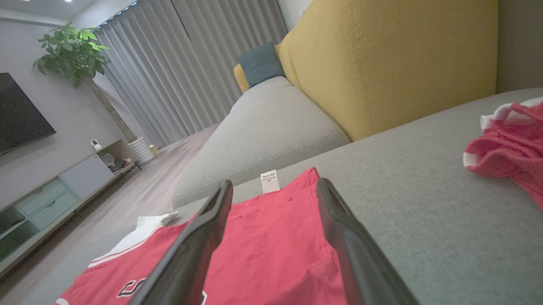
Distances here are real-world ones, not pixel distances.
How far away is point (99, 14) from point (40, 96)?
5.373 feet

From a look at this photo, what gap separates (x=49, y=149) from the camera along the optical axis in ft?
7.158

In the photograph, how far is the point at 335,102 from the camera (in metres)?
0.608

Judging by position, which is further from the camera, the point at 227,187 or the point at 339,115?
the point at 339,115

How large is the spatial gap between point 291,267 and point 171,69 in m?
3.950

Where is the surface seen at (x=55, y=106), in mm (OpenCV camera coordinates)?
(-2594, -754, 2383)

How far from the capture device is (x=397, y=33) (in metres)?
0.375

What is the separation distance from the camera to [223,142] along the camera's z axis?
2.501ft

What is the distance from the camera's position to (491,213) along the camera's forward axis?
15.9cm

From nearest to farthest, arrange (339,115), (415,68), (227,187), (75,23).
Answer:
(227,187) → (415,68) → (339,115) → (75,23)

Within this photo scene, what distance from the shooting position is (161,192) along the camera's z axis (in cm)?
177.2

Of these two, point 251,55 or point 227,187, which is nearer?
point 227,187

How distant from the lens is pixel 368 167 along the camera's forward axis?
27.6 centimetres

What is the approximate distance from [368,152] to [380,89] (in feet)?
0.651

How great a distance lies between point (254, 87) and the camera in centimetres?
234.5

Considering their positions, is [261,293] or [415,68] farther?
[415,68]

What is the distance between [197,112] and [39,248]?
2.684 meters

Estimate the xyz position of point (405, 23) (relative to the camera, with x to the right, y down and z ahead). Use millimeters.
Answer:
(242, -266, 367)

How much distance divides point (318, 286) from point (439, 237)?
10.4 cm

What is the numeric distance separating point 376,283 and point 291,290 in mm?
114

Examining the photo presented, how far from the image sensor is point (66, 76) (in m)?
2.563

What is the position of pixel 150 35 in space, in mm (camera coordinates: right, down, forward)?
(-1859, -2048, 3120)

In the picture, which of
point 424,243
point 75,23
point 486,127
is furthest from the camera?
point 75,23
